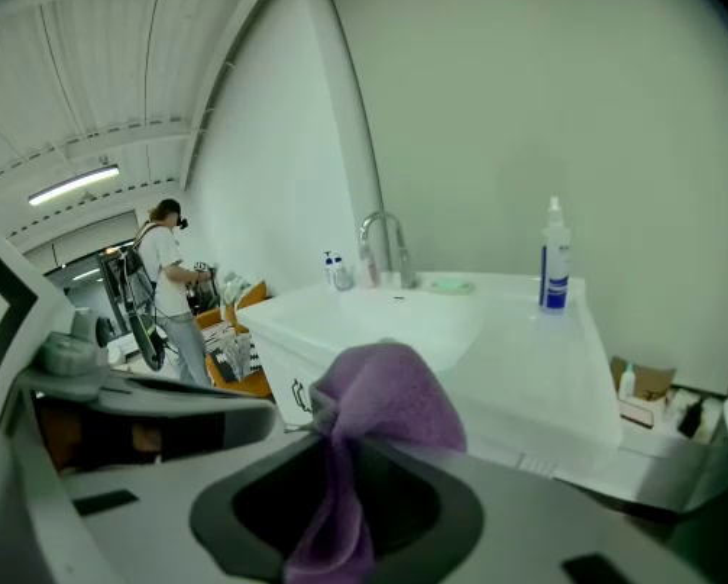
Of the spot at pixel 207,341 and the spot at pixel 214,197, which sits deeper in the scene? the spot at pixel 214,197
Tell me which of the spot at pixel 197,165 and the purple cloth located at 382,384 sits nearer to the lens. the purple cloth located at 382,384
